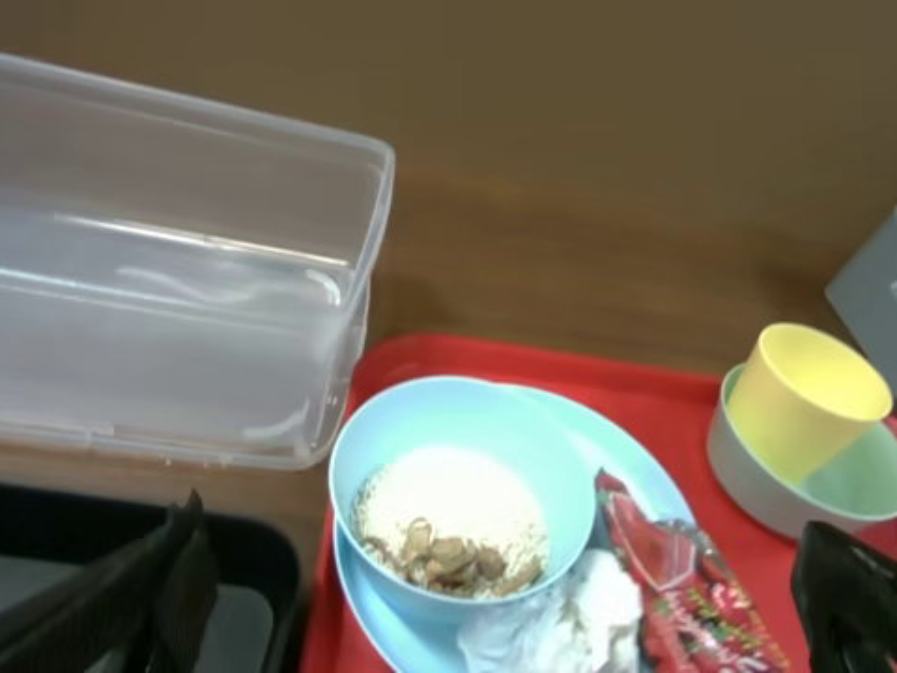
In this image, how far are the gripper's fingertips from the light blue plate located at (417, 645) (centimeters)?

About 19 cm from the light blue plate located at (417, 645).

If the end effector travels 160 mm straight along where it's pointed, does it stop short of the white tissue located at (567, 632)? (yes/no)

No.

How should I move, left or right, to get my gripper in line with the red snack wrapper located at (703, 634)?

Right, I think.

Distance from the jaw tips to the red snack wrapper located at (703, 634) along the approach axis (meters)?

Roughly 0.11 m.

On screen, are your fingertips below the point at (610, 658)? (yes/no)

No.

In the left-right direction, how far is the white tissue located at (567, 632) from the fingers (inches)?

Roughly 1 in right for the white tissue located at (567, 632).

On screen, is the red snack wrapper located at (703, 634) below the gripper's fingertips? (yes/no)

Yes.

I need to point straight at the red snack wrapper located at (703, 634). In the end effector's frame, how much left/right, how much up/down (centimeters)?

To line the gripper up with the red snack wrapper located at (703, 634) in its own frame, it should move 9 cm right and 17 cm down.

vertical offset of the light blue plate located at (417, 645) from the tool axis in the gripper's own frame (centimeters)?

The up/down move of the end effector in its own frame that lines it up with the light blue plate located at (417, 645) is 16 cm down.

